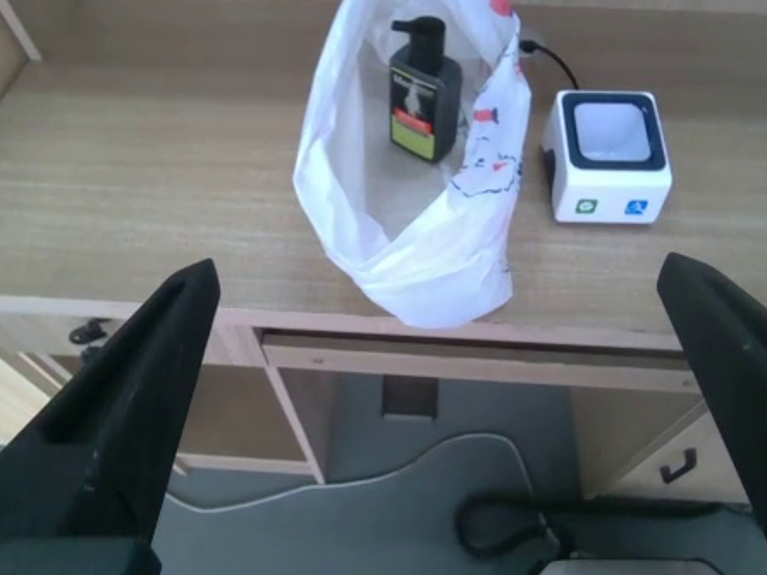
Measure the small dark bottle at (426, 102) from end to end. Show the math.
Actual size ≈ 13.1 cm
Opposite edges: (426, 18), (426, 159)
Size in pixels = 159 − 18 = 141 px
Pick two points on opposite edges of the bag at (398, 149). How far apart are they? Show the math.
Actual size ≈ 17.4 cm
Opposite edges: (301, 140), (520, 161)
Size in pixels = √((520 − 301)² + (161 − 140)²) = 220 px
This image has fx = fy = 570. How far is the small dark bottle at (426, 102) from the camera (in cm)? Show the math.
Depth = focal length × actual size / size in pixels = 570 × 13.1 / 141 = 53.0 cm
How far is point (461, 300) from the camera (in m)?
0.43
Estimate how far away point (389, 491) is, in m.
1.10
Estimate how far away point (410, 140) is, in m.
0.57
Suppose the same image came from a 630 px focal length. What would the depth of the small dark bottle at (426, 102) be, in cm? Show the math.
Depth = focal length × actual size / size in pixels = 630 × 13.1 / 141 = 58.5 cm
